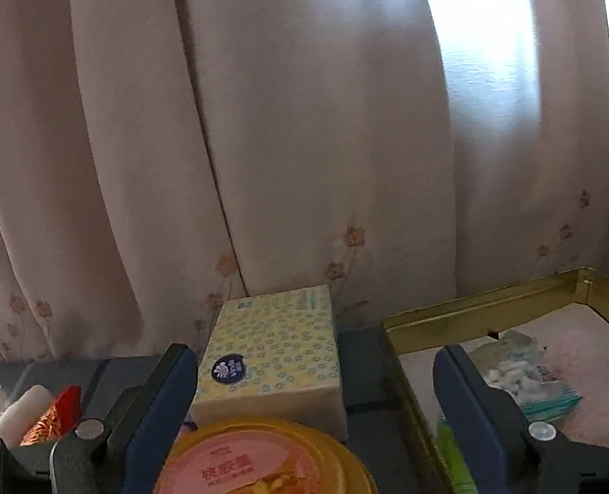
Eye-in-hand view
### How far is the pink puff at 580,361 away from the pink curtain at 309,92?
[A] 170 mm [B] 248 mm [C] 117 mm [D] 80 mm
[B]

### I'd like the distance from the camera to the pink puff at 580,361.
[A] 580 mm [B] 306 mm [C] 162 mm [D] 85 mm
[C]

### Work out how far the gold tray at 488,310 is from the camera's viewpoint.
[A] 154 mm [B] 282 mm [C] 84 mm
[B]

